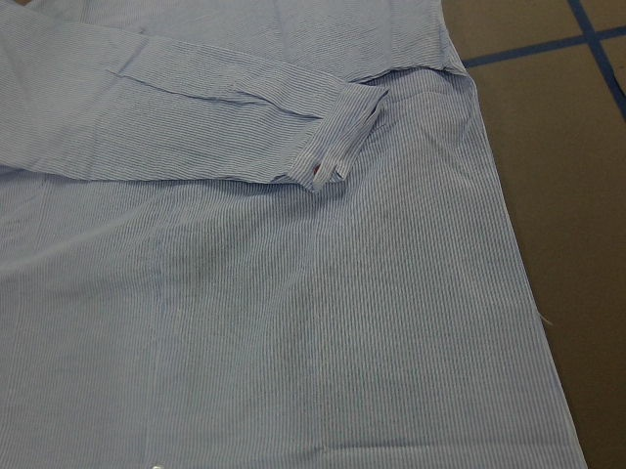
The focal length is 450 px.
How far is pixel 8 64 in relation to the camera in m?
0.522

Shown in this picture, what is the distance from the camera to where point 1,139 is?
467 mm

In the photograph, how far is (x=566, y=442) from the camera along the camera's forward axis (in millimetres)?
278

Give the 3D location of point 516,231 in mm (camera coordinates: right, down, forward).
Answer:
(151, -1, 338)

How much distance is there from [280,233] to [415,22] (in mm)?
236

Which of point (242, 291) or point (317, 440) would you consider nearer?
point (317, 440)

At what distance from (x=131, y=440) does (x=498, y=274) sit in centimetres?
29.3

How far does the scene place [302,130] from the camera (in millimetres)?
402

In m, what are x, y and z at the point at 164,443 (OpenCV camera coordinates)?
(-0.107, 0.150, 0.323)

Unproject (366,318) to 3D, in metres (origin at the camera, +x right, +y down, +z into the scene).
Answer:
(0.038, 0.063, 0.332)

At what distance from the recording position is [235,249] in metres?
0.375

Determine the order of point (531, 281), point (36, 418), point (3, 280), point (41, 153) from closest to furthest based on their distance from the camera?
point (531, 281)
point (36, 418)
point (3, 280)
point (41, 153)

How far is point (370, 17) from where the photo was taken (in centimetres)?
44.3

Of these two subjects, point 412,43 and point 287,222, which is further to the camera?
point 412,43

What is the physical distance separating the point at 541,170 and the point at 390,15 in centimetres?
20.9

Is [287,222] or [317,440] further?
[287,222]

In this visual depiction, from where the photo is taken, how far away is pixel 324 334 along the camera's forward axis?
1.089ft

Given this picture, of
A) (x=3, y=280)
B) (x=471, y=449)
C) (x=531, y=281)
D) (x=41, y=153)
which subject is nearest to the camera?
(x=471, y=449)

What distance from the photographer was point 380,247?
13.66 inches

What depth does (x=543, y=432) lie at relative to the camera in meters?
0.282

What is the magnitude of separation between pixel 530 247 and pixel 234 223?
0.231 m

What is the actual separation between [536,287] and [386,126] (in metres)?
0.177

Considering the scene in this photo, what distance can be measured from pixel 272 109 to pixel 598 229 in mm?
285
